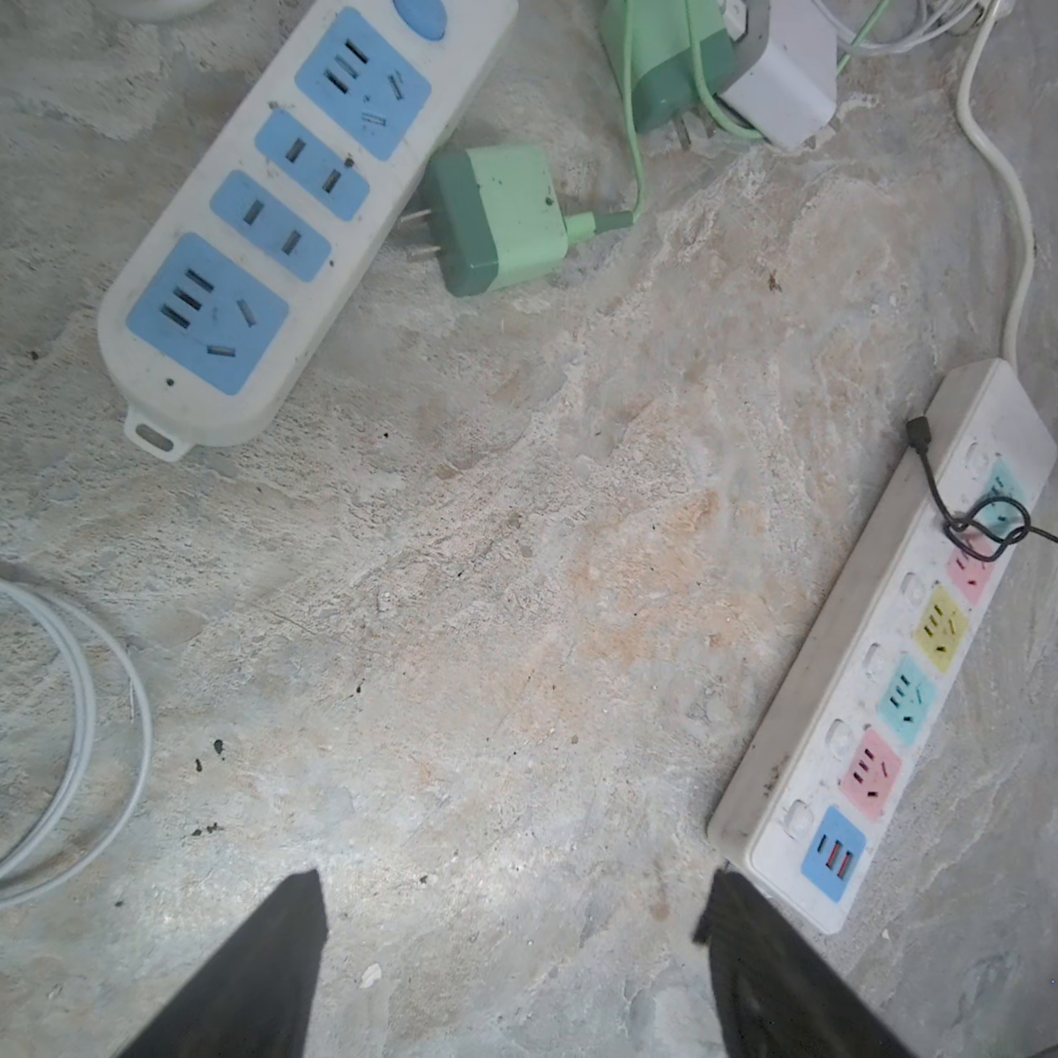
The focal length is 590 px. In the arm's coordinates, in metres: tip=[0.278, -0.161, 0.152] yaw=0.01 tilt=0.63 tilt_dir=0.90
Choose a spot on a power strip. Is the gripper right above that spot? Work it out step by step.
Power strip: pixel (224, 299)
Spot straight below the gripper: (364, 702)
Offset right in the image: about -0.046 m
Offset up in the image: about 0.122 m
Image right, in the arm's axes = (cos(yaw), sin(yaw)) = (cos(0.01), sin(0.01)) = (1.000, 0.010)
Image up, in the arm's axes = (-sin(yaw), cos(yaw)) = (-0.010, 1.000)
Move = offset right * image right + offset up * image up = -0.046 * (1.000, 0.010) + 0.122 * (-0.010, 1.000) = (-0.047, 0.122) m
Target = tip + move = (0.278, -0.161) + (-0.047, 0.122) = (0.231, -0.039) m
Distance to move = sqrt((-0.047)^2 + 0.122^2) = 0.131 m
Lined up (within 0.02 m)? 0.131 >= 0.02, so no
